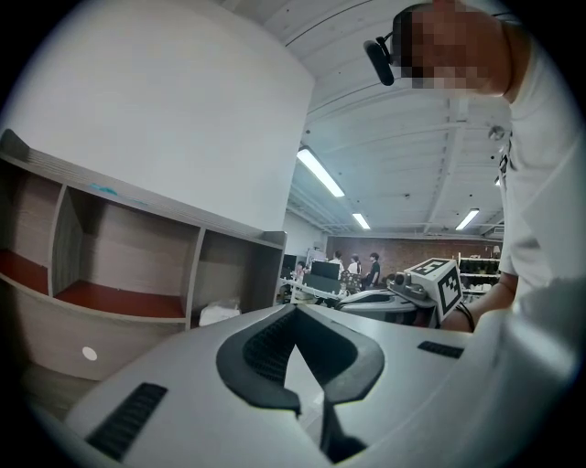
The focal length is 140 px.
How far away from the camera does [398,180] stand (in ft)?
6.829

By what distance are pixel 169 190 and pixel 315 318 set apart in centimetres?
45.8

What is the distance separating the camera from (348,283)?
2.238 meters

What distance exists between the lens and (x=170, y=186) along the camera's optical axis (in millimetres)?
304

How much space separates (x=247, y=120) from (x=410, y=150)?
216.4 centimetres

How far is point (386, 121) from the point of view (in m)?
1.155

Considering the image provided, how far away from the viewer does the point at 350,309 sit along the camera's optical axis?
16.1 centimetres

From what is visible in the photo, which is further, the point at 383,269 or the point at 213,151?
the point at 383,269

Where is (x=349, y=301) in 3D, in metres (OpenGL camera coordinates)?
(0.084, -0.101, -0.185)

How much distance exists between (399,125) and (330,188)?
1.322 meters

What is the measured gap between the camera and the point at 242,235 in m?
0.345

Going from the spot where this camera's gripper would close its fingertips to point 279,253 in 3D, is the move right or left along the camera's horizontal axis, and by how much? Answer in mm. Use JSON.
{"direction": "left", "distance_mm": 51}

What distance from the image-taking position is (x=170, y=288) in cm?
29.6

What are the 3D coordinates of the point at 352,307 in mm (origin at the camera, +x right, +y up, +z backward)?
(79, -98, -161)

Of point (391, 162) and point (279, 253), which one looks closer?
point (279, 253)

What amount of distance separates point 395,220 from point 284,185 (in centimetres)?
446.3

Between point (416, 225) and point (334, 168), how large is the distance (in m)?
3.489

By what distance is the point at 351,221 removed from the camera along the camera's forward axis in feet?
14.923

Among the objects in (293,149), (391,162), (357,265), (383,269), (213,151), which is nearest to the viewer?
(213,151)

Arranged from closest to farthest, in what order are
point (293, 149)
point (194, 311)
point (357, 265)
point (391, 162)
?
point (194, 311), point (293, 149), point (391, 162), point (357, 265)

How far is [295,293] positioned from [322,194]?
2.395 m

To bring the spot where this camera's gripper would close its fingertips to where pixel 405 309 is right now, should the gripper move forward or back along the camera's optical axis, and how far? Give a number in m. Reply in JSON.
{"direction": "forward", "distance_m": 0.023}

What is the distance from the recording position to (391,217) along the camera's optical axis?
3552 mm

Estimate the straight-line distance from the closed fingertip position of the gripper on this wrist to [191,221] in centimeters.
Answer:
27.5

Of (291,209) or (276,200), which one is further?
(291,209)

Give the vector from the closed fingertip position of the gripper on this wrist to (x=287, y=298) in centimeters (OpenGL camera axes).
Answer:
(-14.5, -149.6, -299.8)

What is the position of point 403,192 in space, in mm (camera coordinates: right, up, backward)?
(2293, 859, -2361)
